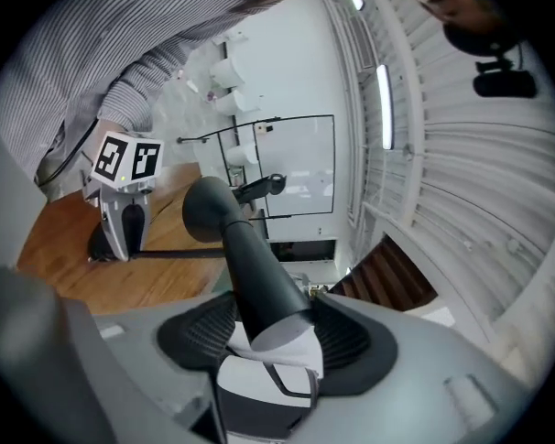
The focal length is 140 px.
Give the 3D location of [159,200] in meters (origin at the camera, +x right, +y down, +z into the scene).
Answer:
(-0.450, -0.083, 0.431)

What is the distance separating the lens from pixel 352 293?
2.240 meters

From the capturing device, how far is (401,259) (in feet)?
5.319

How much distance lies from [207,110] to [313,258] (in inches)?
184.17

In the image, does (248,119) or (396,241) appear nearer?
(396,241)

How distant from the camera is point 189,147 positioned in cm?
154.5

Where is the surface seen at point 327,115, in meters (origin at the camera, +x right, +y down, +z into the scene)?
(0.551, -1.165, 1.263)

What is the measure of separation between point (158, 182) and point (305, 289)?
7.629 ft

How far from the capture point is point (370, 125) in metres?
2.296

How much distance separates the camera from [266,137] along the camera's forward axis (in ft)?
4.776

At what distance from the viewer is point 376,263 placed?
2026 millimetres

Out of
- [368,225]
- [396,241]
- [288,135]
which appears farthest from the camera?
[368,225]

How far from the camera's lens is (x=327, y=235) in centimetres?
392.0

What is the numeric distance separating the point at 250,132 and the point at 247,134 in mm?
82

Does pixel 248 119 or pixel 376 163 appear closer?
pixel 376 163

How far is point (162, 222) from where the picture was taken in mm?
442

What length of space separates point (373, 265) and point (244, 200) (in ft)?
7.906

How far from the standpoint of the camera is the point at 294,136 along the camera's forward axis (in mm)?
1433

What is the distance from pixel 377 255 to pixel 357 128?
8.527 feet

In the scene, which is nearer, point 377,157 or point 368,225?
point 377,157

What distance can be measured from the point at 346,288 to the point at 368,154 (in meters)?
2.916

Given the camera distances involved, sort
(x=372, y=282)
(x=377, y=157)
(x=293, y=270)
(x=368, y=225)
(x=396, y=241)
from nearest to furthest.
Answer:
(x=396, y=241), (x=372, y=282), (x=377, y=157), (x=368, y=225), (x=293, y=270)

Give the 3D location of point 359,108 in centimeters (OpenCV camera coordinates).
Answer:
(174.4, -240.8, 221.2)
